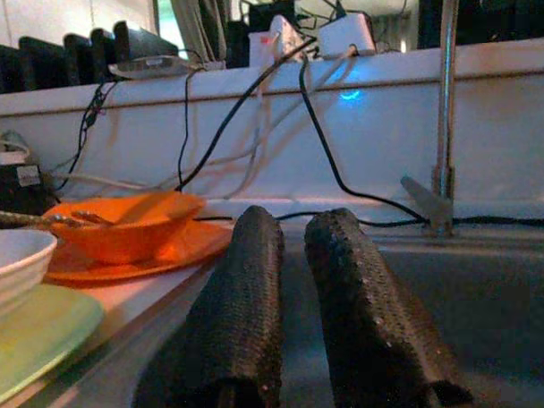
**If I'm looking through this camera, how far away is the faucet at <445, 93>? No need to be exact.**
Around 44 cm

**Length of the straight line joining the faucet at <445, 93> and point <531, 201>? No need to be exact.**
Around 20 cm

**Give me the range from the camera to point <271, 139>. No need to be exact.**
Around 57 cm

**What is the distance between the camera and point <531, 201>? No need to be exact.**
Around 48 cm

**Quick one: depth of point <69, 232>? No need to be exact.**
Around 36 cm

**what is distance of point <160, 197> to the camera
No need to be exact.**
Around 53 cm

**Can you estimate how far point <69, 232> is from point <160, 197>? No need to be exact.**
Around 18 cm

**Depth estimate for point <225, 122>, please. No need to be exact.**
Around 50 cm

